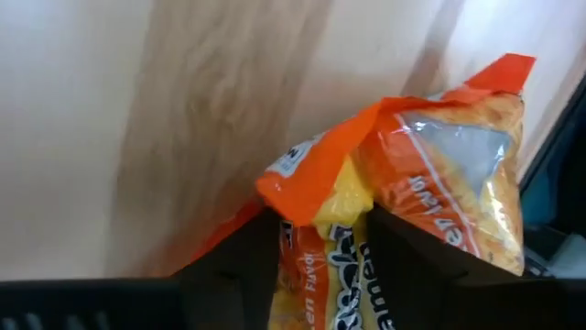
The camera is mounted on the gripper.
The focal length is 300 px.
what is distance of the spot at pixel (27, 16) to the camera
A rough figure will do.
I'd estimate 0.06 metres.
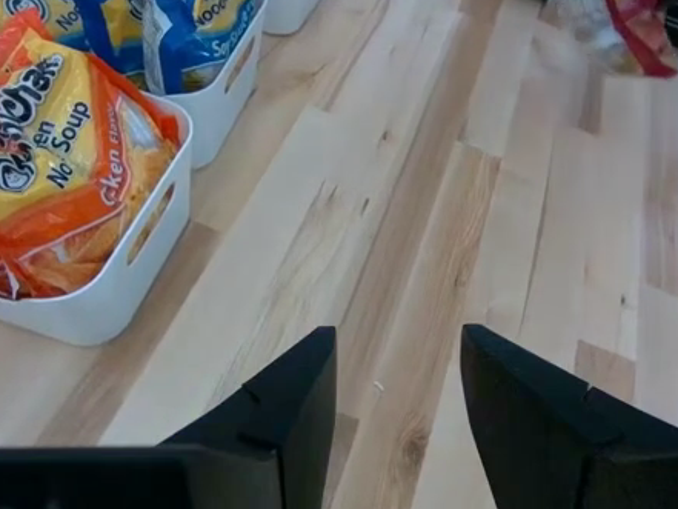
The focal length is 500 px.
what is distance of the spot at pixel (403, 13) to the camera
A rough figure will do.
I'd estimate 0.54 metres.
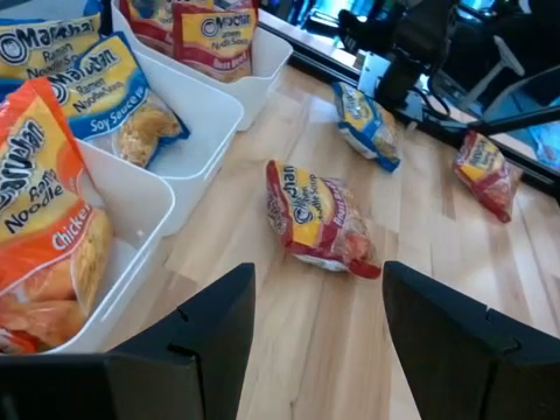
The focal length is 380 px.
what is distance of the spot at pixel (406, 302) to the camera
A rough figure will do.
I'd estimate 0.09 metres.
